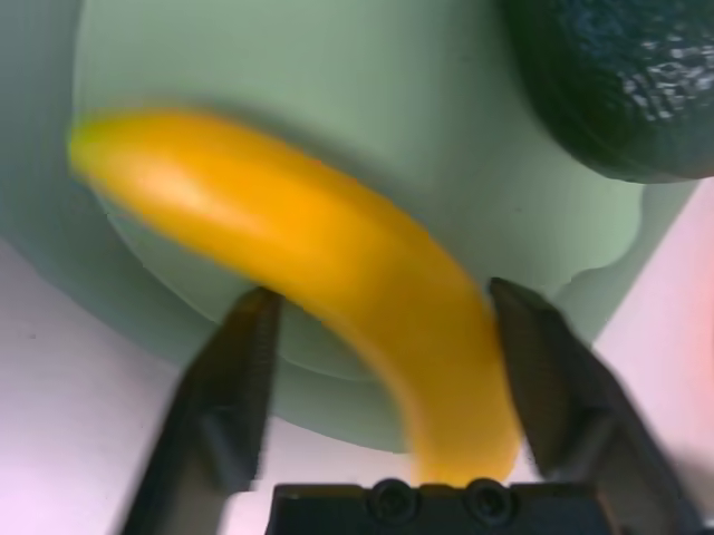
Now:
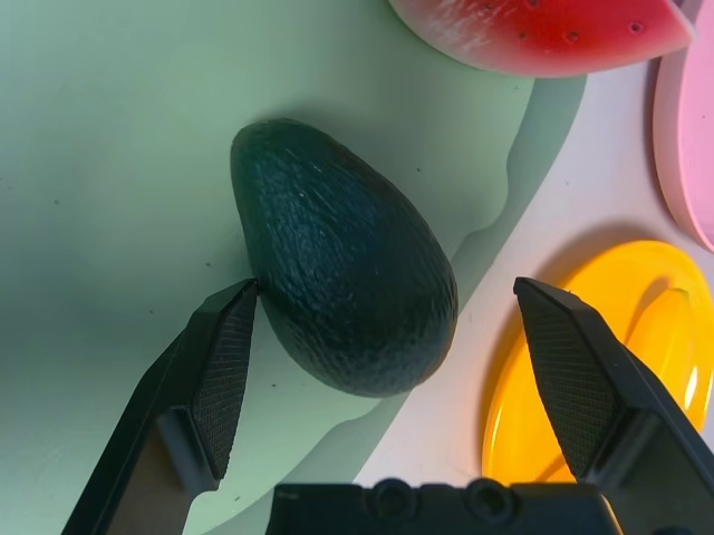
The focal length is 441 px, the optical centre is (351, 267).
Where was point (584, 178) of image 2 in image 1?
out of view
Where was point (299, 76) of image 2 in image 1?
out of view
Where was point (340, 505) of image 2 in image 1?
on the gripper
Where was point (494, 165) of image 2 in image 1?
out of view
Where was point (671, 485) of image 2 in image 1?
on the gripper
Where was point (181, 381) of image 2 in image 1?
on the gripper
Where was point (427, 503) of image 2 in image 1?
on the gripper
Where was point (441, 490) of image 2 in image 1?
on the gripper
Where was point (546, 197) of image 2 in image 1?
out of view
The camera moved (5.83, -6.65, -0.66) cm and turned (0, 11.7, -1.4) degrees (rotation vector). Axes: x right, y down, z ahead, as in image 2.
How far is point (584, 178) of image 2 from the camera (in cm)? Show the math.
Match in image 1: out of view, so can't triangulate
Estimated depth ~ 21.7 cm
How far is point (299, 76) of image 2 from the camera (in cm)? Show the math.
Match in image 1: out of view, so can't triangulate
Estimated depth ~ 14.8 cm
